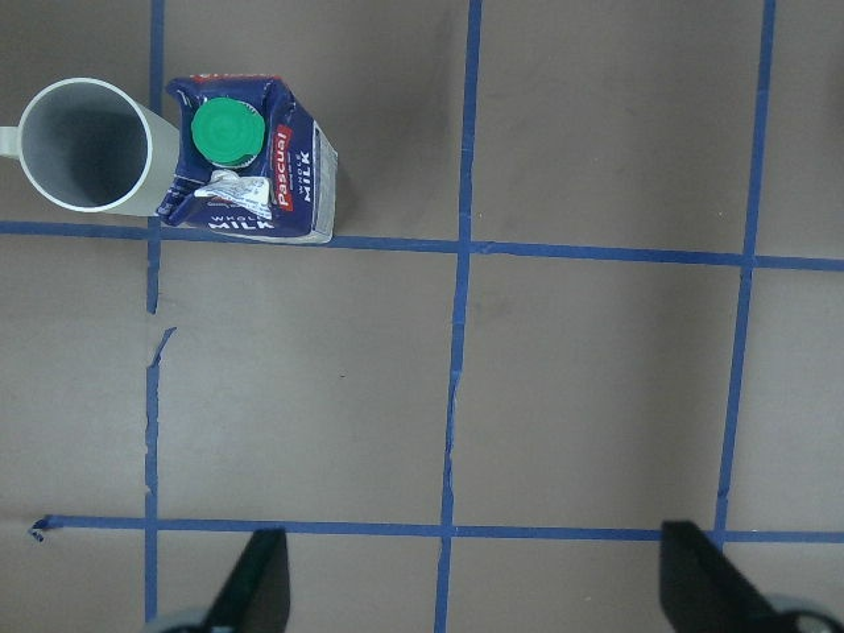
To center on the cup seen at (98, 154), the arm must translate left.
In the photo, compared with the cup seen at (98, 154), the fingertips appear lower.
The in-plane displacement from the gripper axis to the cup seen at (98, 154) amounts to 0.265 m to the left and 0.147 m up.
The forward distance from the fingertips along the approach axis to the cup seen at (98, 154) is 0.329 m.
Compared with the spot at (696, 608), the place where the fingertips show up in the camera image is higher.
